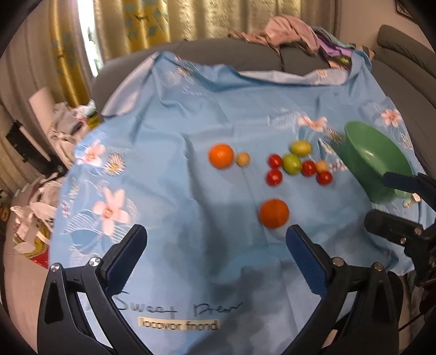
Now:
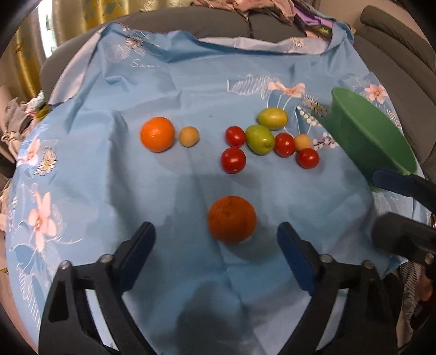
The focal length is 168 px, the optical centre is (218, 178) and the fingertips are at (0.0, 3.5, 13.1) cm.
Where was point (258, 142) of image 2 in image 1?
[290, 167]
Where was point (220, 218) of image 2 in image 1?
[268, 210]
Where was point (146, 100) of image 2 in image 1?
[208, 129]
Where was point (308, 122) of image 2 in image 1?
[326, 151]
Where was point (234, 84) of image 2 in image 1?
[273, 119]
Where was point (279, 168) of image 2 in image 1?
[304, 184]
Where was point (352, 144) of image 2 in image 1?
[358, 168]
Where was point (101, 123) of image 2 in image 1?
[170, 142]
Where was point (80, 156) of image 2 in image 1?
[152, 165]
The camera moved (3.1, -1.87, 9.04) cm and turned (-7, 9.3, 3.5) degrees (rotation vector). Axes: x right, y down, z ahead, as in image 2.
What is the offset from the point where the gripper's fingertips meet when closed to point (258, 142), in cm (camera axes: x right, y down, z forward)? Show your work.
In image 1: (290, 167)
Lens distortion: small
With the camera's turn undone = (290, 167) rotated by (7, -9.3, -3.5) degrees = (259, 144)
Shift in y = 144 - 142 = 2 px, too small to triangulate
Depth ≈ 19.3 cm
Right of the camera ≈ 4.8 cm
Down from the camera ≈ -4.3 cm
Offset = (right, down, depth) - fingertips = (4.8, -4.3, 19.3) - (0.0, 3.5, 13.1) = (4.8, -7.8, 6.2) cm
Between the fingers? no
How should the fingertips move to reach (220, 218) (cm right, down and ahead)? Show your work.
In image 1: (268, 210)
Lens distortion: small
With the camera's turn undone = (268, 210) rotated by (7, -9.3, -3.5) degrees = (240, 186)
Shift in y = 186 - 218 = -32 px
Pixels from centre = 186 - 178 = 8 px
Depth = (focal length × move down - pixels from centre × move ahead) / shift = (168 × (-1.87) - 8 × 9.04) / (-32) = (-314.16 - 72.32) / (-32) = -386.48 / (-32) = 12.1 cm
Right of the camera = (x - centre x) × depth / focal length = (220 - 218) × 12.1 / 168 = 0.1 cm
Down from the camera = (y - centre y) × depth / focal length = (218 - 178) × 12.1 / 168 = 2.9 cm
Offset = (right, down, depth) - fingertips = (0.1, 2.9, 12.1) - (0.0, 3.5, 13.1) = (0.1, -0.6, -1.0) cm
Between the fingers? yes
